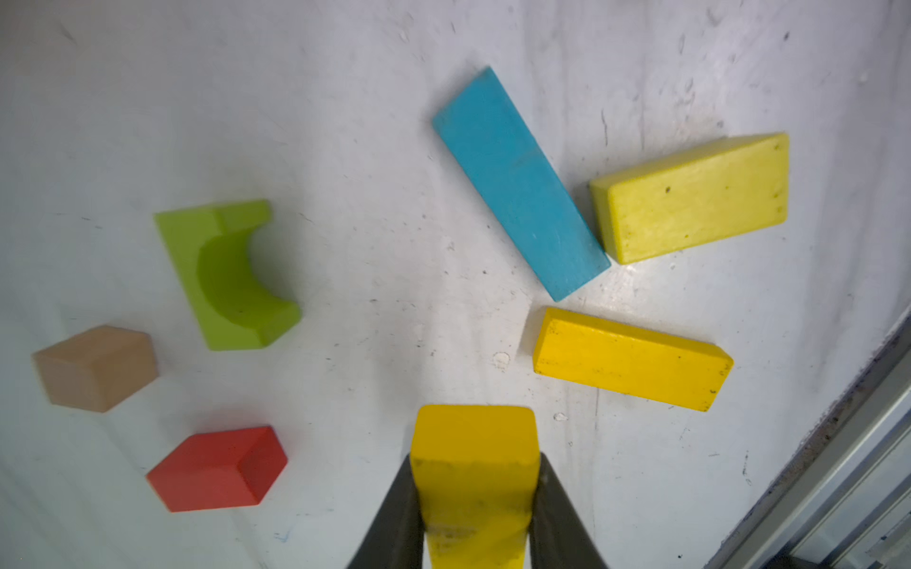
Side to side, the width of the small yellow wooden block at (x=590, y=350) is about 32 millimetres.
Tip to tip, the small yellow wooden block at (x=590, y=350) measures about 91 millimetres.
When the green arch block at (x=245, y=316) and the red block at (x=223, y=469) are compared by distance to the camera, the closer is the green arch block.
